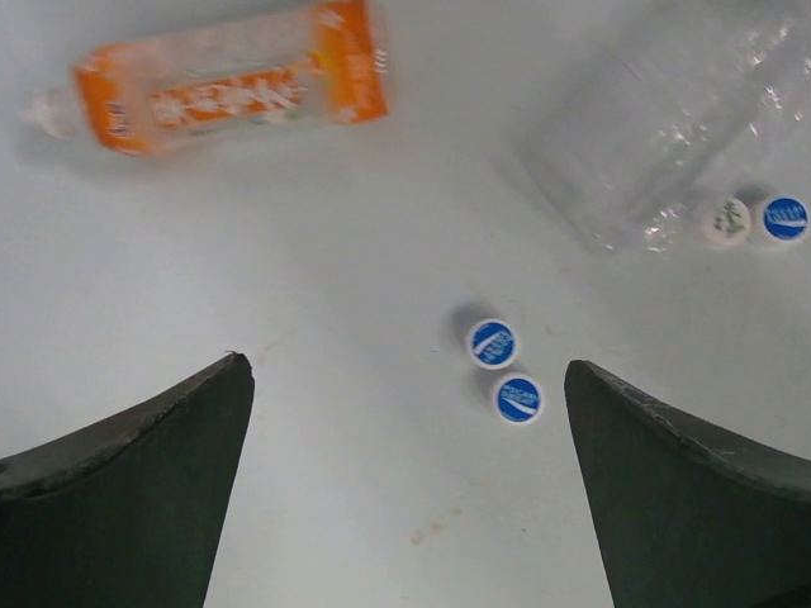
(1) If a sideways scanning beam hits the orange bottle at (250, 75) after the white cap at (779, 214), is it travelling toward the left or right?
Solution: left
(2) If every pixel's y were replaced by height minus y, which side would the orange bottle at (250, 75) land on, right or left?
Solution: left
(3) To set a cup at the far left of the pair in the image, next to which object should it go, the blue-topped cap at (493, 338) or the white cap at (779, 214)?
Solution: the blue-topped cap
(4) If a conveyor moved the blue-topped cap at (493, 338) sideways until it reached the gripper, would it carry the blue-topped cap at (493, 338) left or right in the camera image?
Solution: left
